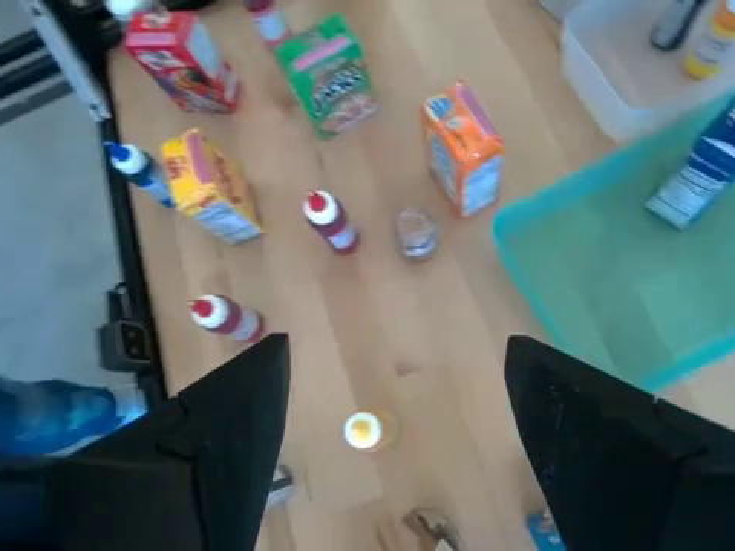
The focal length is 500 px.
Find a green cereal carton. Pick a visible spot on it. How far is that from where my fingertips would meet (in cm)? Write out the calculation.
Where the fingertips would meet: at (404, 357), depth: about 10.9 cm
Green cereal carton: at (322, 60), depth: about 45.4 cm
Ahead = object depth - fingertip depth = 45.4 - 10.9 = 34.5 cm
Right of the fingertips: about -4.1 cm
Down from the fingertips: about -21.2 cm
Distance = sqrt(ahead^2 + right^2 + down^2) = sqrt(34.5^2 + (-4.1)^2 + (-21.2)^2) = 40.7 cm
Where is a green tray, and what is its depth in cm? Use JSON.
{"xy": [653, 296], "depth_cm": 45.1}
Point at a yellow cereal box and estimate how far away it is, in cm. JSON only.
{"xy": [210, 189], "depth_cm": 44.0}
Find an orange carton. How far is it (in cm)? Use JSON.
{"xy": [466, 144], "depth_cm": 39.5}
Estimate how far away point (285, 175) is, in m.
0.57
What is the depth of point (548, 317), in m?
0.46
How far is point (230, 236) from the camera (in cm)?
52.6
